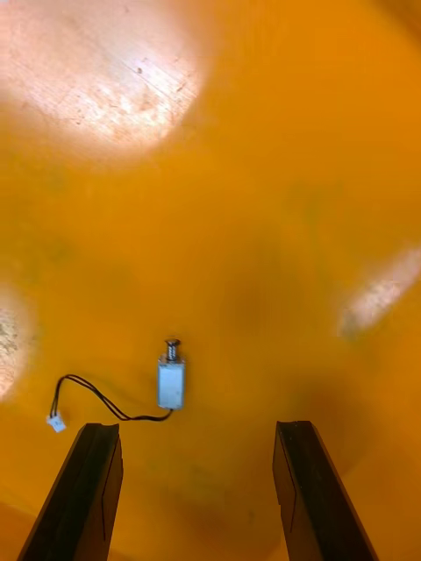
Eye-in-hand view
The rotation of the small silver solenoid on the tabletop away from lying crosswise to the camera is 88 deg.
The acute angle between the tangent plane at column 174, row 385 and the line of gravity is 88 deg.
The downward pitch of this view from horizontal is 72 deg.
